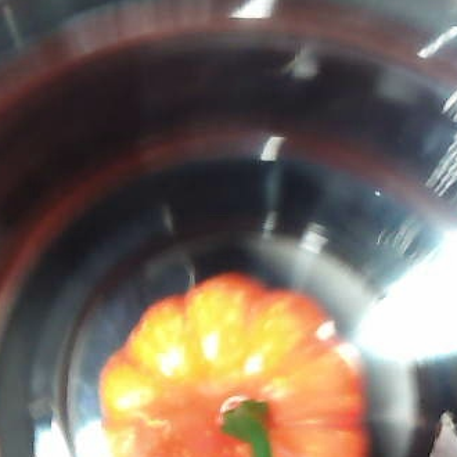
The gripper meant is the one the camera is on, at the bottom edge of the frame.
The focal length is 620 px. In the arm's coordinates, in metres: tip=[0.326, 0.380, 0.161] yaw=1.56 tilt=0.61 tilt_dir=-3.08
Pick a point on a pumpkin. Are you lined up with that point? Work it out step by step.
Pumpkin: at (230, 411)
Where the gripper would land if lowered straight down: (221, 444)
Gap right in the picture ~ 0.002 m
Gap up in the picture ~ 0.008 m
Picture right, in the arm's axes = (cos(yaw), sin(yaw)) = (cos(1.56), sin(1.56)) = (0.011, 1.000)
Picture up, in the arm's axes = (-sin(yaw), cos(yaw)) = (-1.000, 0.011)
Move = gap right * picture right + gap up * picture up = 0.002 * (0.011, 1.000) + 0.008 * (-1.000, 0.011) = (-0.008, 0.002) m
Goal = tip + move = (0.326, 0.380) + (-0.008, 0.002) = (0.318, 0.382) m
Length of the move = sqrt((-0.008)**2 + 0.002**2) = 0.008 m
Lined up (within 0.02 m)? 0.008 < 0.02, so yes
